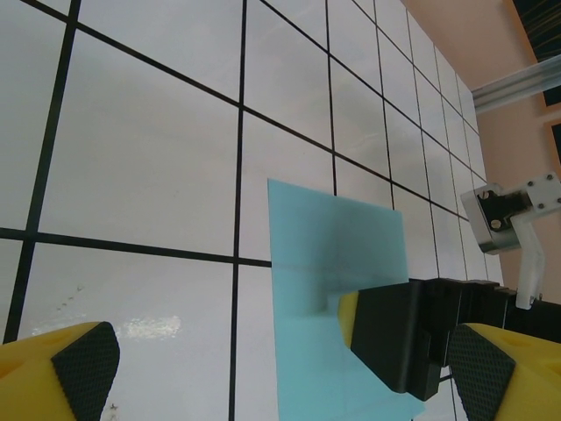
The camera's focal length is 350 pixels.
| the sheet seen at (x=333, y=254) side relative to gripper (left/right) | right |
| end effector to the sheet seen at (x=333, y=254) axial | 16 cm |
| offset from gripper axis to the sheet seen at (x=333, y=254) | right 4 cm, down 7 cm |
